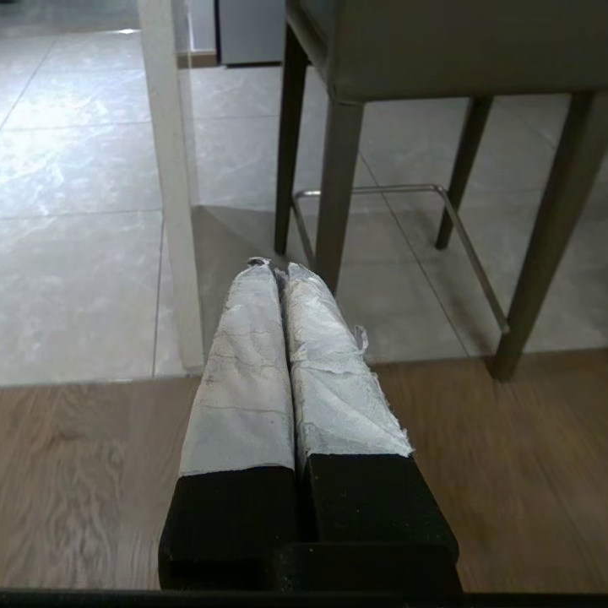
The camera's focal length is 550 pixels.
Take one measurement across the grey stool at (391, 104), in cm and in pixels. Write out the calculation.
Physical span ≈ 55.8 cm
Edge pixels: (284, 58), (588, 190)
Span in the image = √((588 - 284)² + (190 - 58)²) = 331 px
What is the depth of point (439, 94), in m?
0.657
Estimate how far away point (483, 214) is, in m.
1.431
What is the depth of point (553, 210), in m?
0.781
